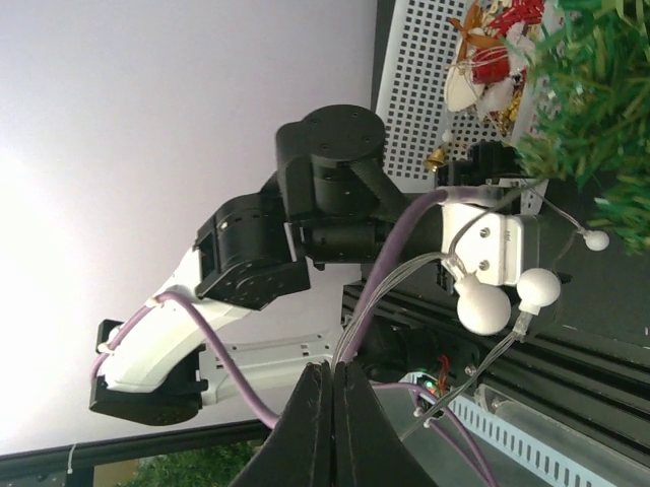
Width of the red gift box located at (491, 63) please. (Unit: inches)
Roughly 1.7 in

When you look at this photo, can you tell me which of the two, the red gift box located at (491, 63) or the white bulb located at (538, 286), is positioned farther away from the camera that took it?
The red gift box

